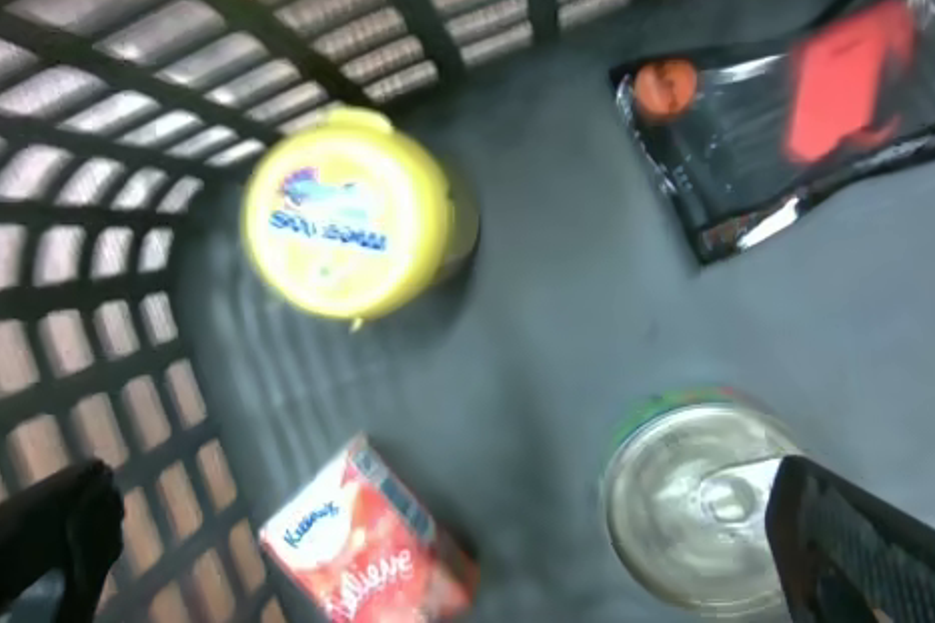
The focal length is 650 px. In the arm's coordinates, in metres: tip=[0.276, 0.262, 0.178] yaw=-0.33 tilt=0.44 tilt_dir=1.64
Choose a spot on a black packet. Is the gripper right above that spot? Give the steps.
Black packet: pixel (931, 63)
Spot straight below the gripper: (518, 328)
Gap right in the image ≈ 0.139 m
Gap up in the image ≈ 0.097 m
Image right, in the arm's axes = (cos(yaw), sin(yaw)) = (cos(-0.33), sin(-0.33)) = (0.946, -0.324)
Image up, in the arm's axes = (-sin(yaw), cos(yaw)) = (0.324, 0.946)
Move = gap right × image right + gap up × image up = 0.139 × (0.946, -0.324) + 0.097 × (0.324, 0.946) = (0.163, 0.047) m
Goal = tip + move = (0.276, 0.262) + (0.163, 0.047) = (0.439, 0.309) m
Distance to move = √(0.163² + 0.047²) = 0.170 m
Lined up (within 0.02 m)? 0.170 ≥ 0.02, so no
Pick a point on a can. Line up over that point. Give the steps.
Can: pixel (699, 445)
Spot straight below the gripper: (518, 328)
Gap right in the image ≈ 0.064 m
Gap up in the image ≈ -0.033 m
Image right, in the arm's axes = (cos(yaw), sin(yaw)) = (cos(-0.33), sin(-0.33)) = (0.946, -0.324)
Image up, in the arm's axes = (-sin(yaw), cos(yaw)) = (0.324, 0.946)
Move = gap right × image right + gap up × image up = 0.064 × (0.946, -0.324) + (-0.033) × (0.324, 0.946) = (0.050, -0.052) m
Goal = tip + move = (0.276, 0.262) + (0.050, -0.052) = (0.326, 0.210) m
Distance to move = √(0.050² + (-0.052)²) = 0.072 m
Lined up before the move (within 0.02 m)? 0.072 ≥ 0.02, so no
